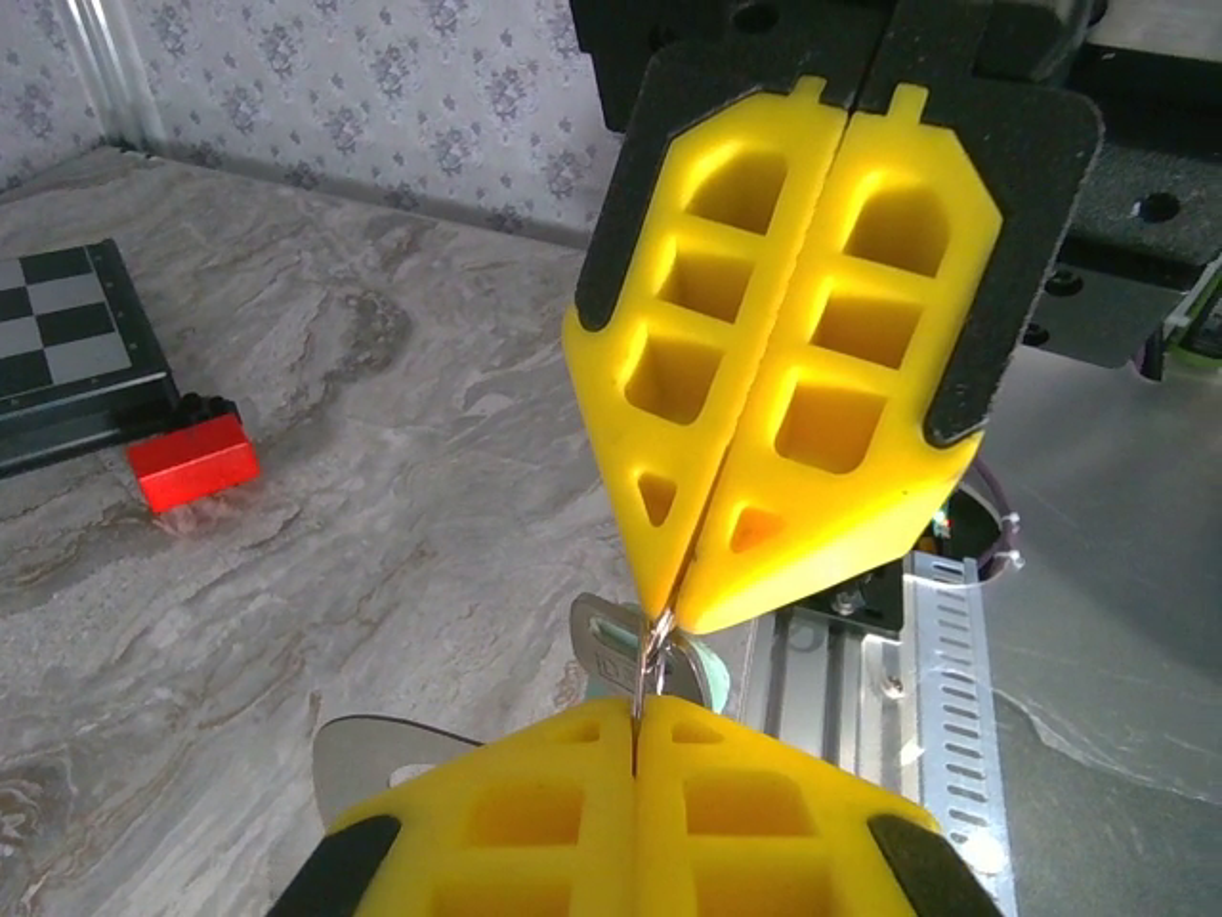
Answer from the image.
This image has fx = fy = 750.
the small red block at 201,459 span across:
0.04 m
the small red block at 201,459 → the marble at 401,564 length:
0.13 m
the small red block at 201,459 depth (from camera):
0.42 m
